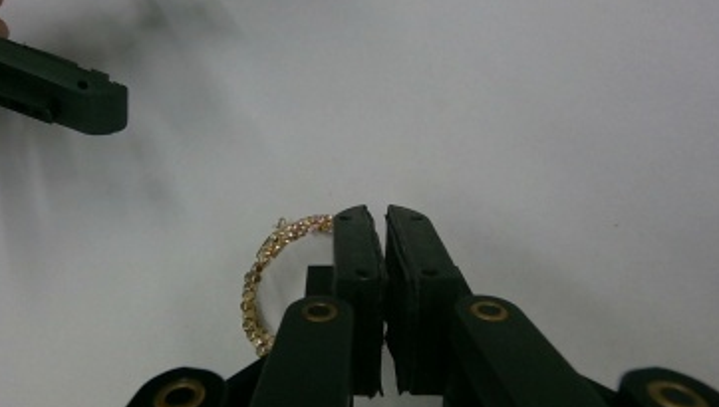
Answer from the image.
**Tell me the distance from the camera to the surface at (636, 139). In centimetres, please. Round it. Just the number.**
13

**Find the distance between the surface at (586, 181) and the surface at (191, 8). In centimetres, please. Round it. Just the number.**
20

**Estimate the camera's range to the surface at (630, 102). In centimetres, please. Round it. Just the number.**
14

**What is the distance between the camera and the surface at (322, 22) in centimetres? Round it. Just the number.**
19

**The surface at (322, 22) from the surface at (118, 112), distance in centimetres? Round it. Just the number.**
10

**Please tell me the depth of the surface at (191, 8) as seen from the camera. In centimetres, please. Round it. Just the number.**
22

